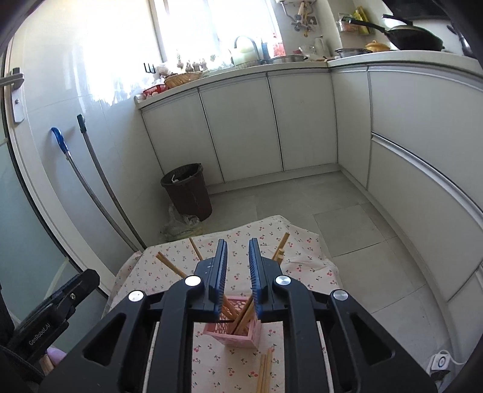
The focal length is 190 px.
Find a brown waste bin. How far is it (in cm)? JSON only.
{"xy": [185, 186], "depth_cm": 95.6}
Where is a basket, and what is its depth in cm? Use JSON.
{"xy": [178, 79], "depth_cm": 96.9}
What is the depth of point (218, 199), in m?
1.293
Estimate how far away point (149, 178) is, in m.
1.038
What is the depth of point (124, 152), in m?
0.826
